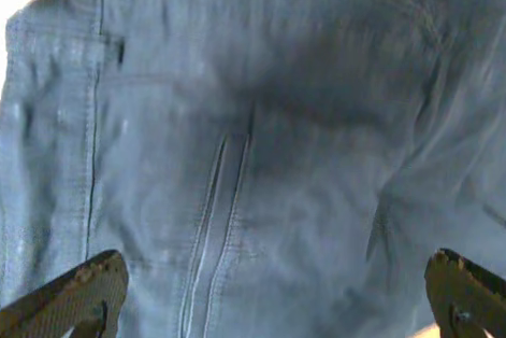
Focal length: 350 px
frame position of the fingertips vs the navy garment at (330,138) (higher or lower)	lower
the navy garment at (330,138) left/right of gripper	right
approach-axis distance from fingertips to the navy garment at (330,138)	13 centimeters
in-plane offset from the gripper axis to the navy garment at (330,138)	3 centimeters right, then 2 centimeters down
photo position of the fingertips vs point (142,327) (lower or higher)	higher
